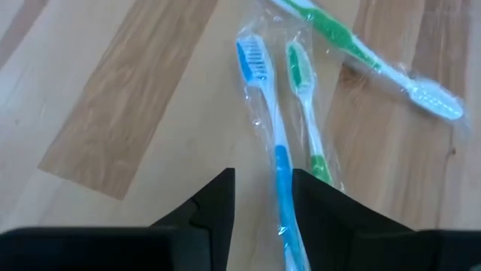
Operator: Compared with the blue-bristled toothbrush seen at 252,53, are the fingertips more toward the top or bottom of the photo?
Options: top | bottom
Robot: bottom
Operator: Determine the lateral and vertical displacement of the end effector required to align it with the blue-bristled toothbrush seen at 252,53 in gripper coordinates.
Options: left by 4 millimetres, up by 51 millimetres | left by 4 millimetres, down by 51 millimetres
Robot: left by 4 millimetres, up by 51 millimetres
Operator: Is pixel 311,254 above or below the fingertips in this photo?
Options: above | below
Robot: below
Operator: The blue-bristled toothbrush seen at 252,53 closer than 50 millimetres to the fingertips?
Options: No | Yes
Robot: No
